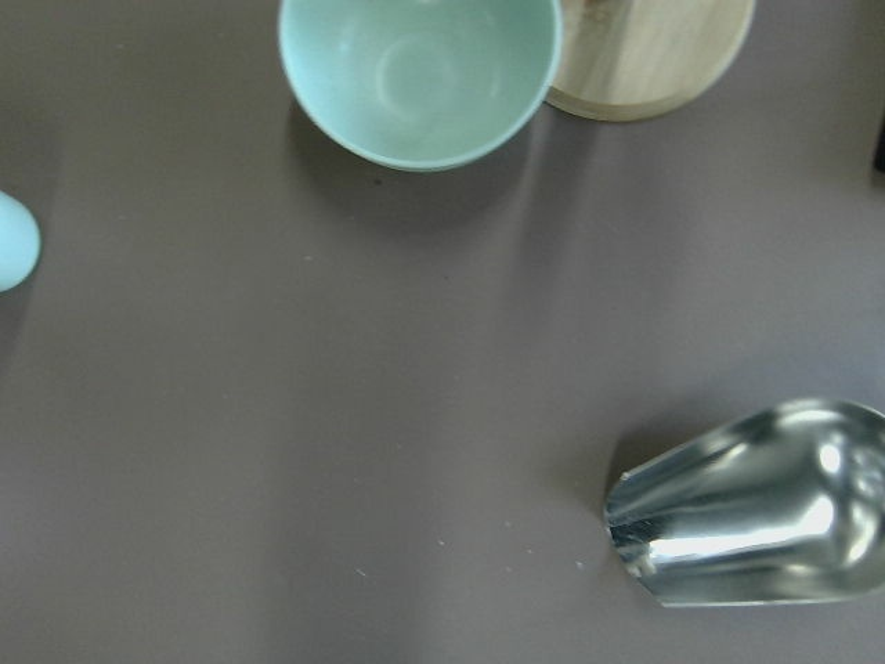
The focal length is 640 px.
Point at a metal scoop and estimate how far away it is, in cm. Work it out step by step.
Pixel: (747, 505)
Opposite edges: (743, 418), (743, 605)
Span in the image = 605 - 418 = 187 px
Physical span ~ 9.5 cm
Distance = focal length * physical span / span in the image = 640 * 9.5 / 187 = 32.5 cm
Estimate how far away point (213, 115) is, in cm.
36.4
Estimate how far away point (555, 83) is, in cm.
34.9
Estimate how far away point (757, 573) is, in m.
0.32
